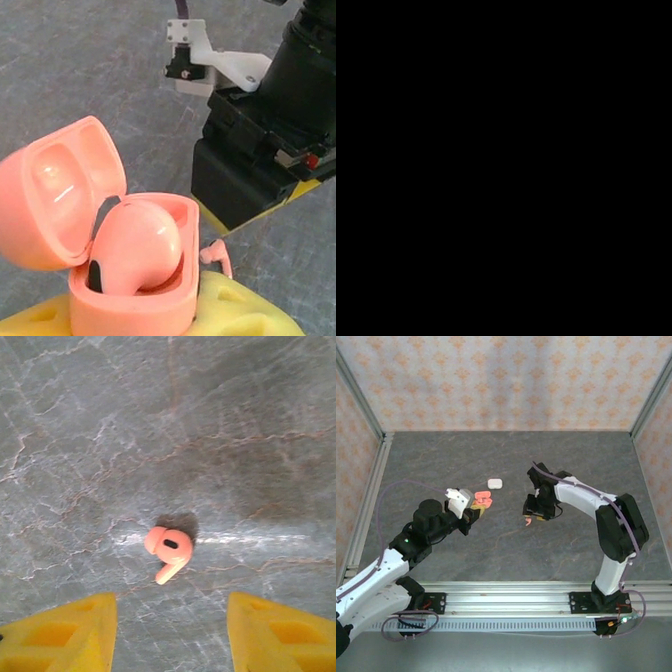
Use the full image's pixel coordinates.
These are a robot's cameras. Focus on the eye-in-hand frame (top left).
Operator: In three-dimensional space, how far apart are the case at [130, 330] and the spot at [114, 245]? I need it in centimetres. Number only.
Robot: 1.4
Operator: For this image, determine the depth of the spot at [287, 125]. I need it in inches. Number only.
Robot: 10.1
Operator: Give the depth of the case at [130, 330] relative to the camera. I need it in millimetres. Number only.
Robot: 66
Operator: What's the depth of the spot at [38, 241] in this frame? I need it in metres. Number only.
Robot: 0.065
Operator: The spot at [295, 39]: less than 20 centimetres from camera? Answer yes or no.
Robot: No
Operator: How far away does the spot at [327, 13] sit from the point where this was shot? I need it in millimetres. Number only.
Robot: 228
